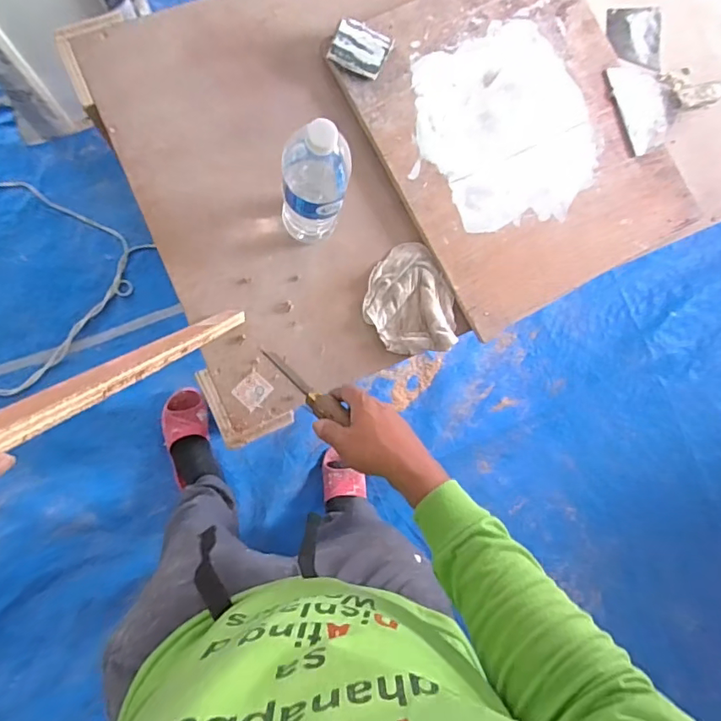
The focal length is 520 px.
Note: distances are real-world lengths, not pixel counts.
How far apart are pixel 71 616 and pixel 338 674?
4.434 feet

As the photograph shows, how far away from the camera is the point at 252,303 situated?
28.86 inches

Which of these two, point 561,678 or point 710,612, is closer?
point 561,678

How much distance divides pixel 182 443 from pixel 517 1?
3.854ft

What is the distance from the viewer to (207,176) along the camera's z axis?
2.422ft

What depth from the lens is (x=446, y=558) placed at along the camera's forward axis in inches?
17.65

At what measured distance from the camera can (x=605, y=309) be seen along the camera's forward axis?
1.612 m

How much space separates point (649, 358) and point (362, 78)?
1309 millimetres

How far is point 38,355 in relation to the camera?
135.3 cm

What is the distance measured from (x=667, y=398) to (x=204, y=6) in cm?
161.7

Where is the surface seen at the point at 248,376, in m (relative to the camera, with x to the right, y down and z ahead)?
(-0.158, 0.022, 0.730)

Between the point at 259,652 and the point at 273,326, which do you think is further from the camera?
the point at 273,326

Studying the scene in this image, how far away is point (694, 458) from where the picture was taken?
1.634 m

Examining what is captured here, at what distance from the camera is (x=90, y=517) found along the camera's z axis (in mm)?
1349

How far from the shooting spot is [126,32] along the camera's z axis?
737 mm

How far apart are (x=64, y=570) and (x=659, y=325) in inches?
72.63

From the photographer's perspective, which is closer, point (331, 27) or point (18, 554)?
point (331, 27)

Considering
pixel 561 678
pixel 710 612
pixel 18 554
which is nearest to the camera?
pixel 561 678

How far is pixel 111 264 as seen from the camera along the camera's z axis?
4.570 feet

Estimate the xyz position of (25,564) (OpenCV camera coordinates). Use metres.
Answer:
(-0.841, 0.512, 1.301)

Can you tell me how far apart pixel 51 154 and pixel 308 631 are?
1.513 meters

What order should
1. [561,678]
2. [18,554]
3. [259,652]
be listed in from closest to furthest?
[259,652] < [561,678] < [18,554]

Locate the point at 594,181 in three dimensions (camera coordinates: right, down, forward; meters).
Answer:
(0.368, -0.281, 0.814)
